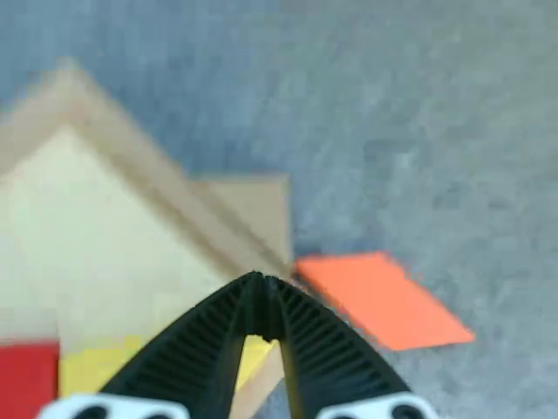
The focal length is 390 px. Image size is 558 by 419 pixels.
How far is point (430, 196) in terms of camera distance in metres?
0.165

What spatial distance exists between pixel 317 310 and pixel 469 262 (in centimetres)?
9.1

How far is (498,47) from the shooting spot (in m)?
0.187

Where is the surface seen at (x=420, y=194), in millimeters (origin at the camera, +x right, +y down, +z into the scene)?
(55, -6, 164)

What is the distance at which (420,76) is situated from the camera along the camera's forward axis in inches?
6.79

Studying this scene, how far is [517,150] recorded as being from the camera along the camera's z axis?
180mm

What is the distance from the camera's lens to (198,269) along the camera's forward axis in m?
0.133

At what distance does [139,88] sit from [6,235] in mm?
64

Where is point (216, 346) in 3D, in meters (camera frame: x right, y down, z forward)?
(-0.017, 0.032, 0.091)

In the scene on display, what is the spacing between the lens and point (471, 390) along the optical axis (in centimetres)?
15.5

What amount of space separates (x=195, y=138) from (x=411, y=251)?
0.312 ft

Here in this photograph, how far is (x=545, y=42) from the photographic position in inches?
7.70

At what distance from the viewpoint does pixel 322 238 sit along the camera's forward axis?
5.91 inches

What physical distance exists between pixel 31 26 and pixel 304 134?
0.335 ft

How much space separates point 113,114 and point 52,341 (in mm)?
74

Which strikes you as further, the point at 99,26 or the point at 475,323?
the point at 475,323

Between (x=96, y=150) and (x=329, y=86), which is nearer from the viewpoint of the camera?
(x=96, y=150)

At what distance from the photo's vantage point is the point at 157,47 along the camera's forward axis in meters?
0.144

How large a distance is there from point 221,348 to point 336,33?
13.3cm

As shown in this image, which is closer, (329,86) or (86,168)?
(86,168)

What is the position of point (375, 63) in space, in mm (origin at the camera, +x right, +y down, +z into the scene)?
(37, -62, 167)
